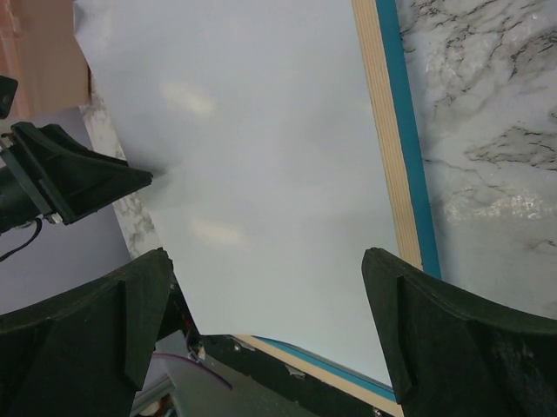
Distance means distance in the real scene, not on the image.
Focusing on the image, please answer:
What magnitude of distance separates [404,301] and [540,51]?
138 mm

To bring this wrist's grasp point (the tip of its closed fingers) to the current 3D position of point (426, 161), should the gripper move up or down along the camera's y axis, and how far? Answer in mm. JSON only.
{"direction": "up", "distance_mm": 50}

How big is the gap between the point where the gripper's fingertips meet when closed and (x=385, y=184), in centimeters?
12.0

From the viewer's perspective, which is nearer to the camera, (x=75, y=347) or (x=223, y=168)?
(x=75, y=347)

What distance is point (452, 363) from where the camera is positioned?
7.4cm

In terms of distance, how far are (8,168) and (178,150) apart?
0.510 ft

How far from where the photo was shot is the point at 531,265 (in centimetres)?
18.2

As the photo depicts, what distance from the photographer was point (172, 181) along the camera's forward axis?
38.0 centimetres

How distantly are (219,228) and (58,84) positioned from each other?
0.46 m

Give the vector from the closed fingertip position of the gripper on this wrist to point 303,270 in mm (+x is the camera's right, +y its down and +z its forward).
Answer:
(27, 37, 174)

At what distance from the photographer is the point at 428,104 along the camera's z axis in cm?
19.6

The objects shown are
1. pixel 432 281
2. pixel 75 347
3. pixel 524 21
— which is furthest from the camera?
pixel 524 21

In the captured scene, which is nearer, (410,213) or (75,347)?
(75,347)

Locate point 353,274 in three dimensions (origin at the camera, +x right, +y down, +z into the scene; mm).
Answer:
(60, 53, 280)

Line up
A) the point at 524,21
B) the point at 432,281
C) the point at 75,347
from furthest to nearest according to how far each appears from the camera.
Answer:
the point at 524,21 > the point at 432,281 > the point at 75,347

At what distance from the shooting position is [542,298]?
182mm

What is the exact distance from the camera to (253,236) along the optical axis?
35.1cm

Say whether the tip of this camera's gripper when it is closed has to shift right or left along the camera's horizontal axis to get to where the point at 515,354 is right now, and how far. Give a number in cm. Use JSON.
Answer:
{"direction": "right", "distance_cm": 4.3}

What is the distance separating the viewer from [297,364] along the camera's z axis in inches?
13.84

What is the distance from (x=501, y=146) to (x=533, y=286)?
7.8cm

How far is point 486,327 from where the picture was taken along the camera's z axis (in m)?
0.06

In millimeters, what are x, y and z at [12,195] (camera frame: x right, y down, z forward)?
(-250, -14, 314)

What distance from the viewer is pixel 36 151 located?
1.001ft

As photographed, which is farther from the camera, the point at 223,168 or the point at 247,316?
the point at 247,316

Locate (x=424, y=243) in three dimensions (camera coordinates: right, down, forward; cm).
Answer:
(8.8, 2.1, 20.9)

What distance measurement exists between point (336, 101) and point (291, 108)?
4.6 cm

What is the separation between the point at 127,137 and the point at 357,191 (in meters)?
0.27
